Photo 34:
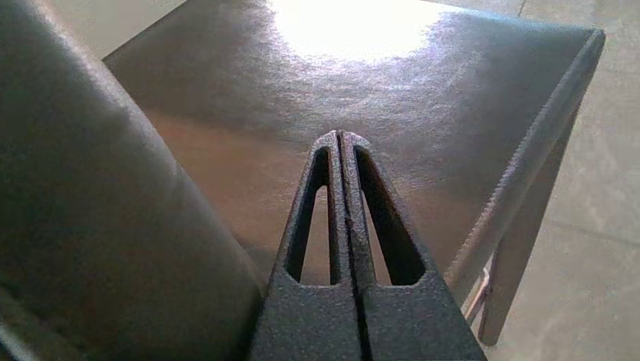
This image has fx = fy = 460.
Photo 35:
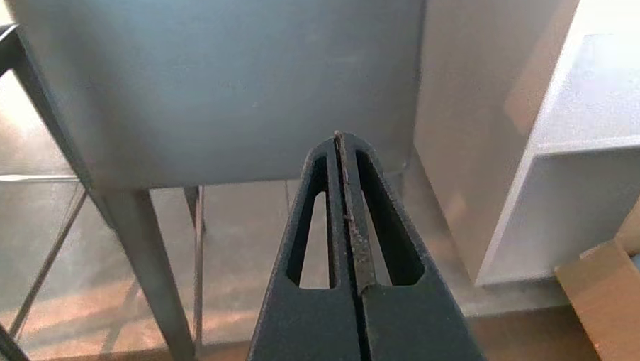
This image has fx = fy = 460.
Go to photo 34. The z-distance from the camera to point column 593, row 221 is 933 millimetres.
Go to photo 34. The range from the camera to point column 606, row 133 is 1104 millimetres.
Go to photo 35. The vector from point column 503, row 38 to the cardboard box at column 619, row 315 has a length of 502 millimetres.
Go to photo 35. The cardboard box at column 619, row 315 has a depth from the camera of 786 millimetres.
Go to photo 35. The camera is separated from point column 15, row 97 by 1606 millimetres.
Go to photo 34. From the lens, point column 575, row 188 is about 993 millimetres away.
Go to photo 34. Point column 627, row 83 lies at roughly 1229 millimetres from the camera.
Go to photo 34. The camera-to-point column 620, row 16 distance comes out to 1465 millimetres.
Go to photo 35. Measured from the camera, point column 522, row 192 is 1077 millimetres away.
